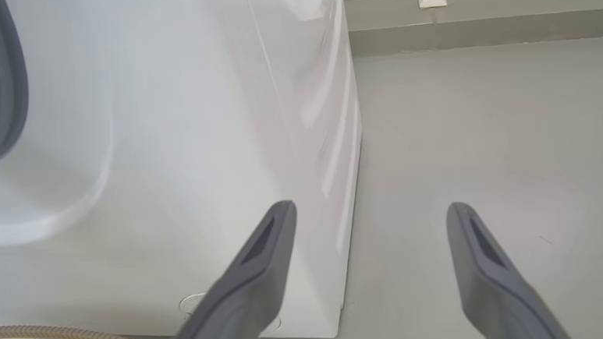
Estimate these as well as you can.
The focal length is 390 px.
Estimate the distance from the camera to the point at (519,119). I need it in mm.
Answer: I'd estimate 644 mm.
What distance separates the point at (360,178) from the camera (mm)?
Answer: 634 mm, roughly.
In three-dimensional space, how far apart are the point at (360,178) and the point at (414,39) (mm)?
Answer: Somewhere around 435 mm.
how far away is the point at (348,163) from the camera in this shot
I need it in mm.
Answer: 537 mm, roughly.
Judging from the image, how far is the point at (276,98) from the point at (15,195) (mm)?
Answer: Best guess: 252 mm.
Along the viewing direction, how far away is the point at (276,98) (mm)?
Answer: The point at (276,98) sits about 261 mm away.
For the point at (414,39) and the point at (182,303), which is farther from the camera?
Answer: The point at (414,39) is the more distant one.
depth of the point at (15,195)
I need it in mm.
Answer: Maybe 354 mm.
